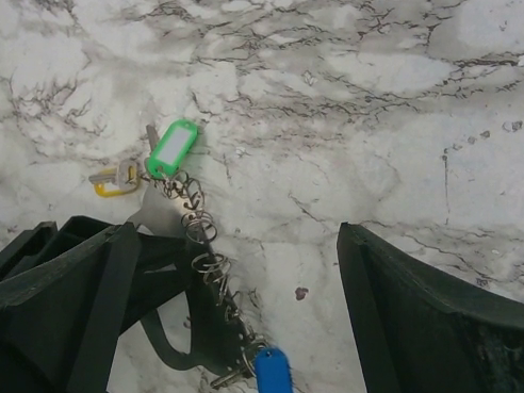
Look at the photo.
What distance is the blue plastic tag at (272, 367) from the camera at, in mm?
Around 268 millimeters.
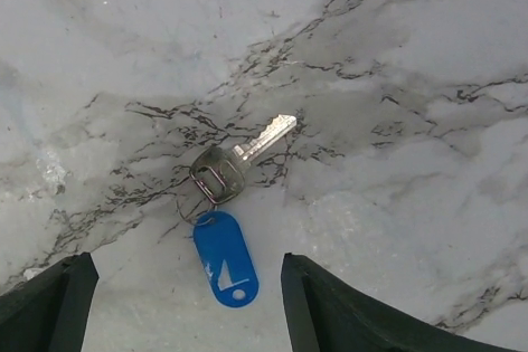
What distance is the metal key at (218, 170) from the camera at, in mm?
Around 199 millimeters.
